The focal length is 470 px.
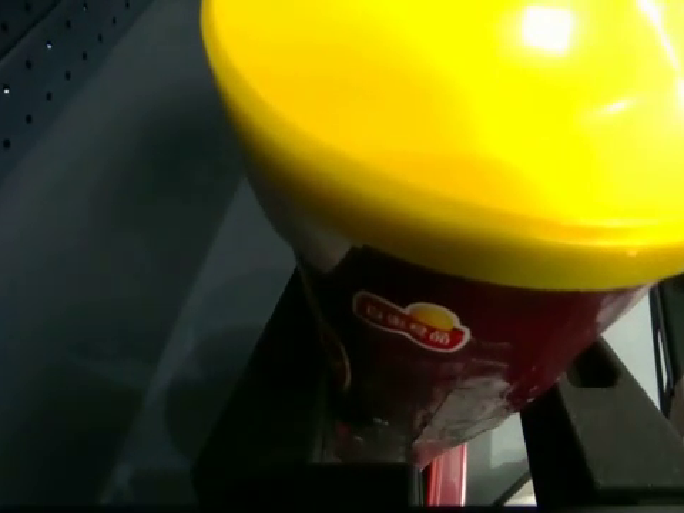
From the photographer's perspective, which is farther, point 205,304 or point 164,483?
point 205,304

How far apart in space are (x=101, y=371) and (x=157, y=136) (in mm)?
180

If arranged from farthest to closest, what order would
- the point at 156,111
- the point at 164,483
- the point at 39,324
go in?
the point at 156,111 → the point at 39,324 → the point at 164,483

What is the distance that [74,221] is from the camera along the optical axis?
31.5 centimetres

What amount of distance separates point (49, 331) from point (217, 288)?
0.291ft

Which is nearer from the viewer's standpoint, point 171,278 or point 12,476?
point 12,476

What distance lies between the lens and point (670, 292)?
17.57 inches

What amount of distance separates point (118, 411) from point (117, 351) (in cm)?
3.3

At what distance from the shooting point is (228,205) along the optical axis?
0.31 metres

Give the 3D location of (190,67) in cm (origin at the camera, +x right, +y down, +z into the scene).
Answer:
(-12.4, -15.6, 40.8)

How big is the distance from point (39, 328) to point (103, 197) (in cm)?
9.6

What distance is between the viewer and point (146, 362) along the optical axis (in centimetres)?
25.3

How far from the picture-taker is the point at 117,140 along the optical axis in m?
0.36

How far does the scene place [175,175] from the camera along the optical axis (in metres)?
0.33

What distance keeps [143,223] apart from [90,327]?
73mm

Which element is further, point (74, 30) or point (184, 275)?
point (74, 30)

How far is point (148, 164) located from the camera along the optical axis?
1.117ft

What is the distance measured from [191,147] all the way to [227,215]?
0.07 metres

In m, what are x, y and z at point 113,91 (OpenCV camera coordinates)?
(-0.178, -0.129, 0.393)

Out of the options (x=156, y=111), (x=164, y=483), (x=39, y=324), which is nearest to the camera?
(x=164, y=483)

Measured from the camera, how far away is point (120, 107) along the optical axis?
382 millimetres

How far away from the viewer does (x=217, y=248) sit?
293 millimetres

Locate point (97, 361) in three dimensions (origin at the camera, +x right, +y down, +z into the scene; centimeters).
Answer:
(-12.5, 5.5, 25.5)
